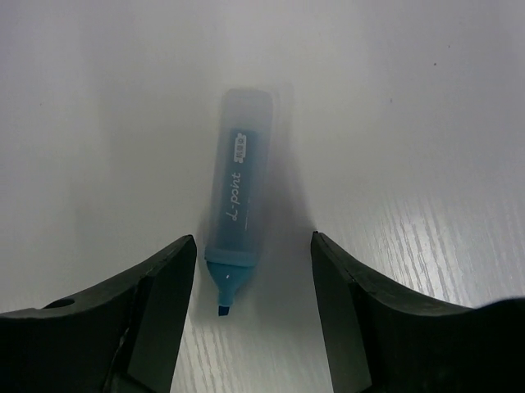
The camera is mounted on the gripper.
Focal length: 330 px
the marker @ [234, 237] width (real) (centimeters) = 2.3
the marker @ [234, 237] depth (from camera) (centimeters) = 14.6
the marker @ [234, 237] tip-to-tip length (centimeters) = 10.6
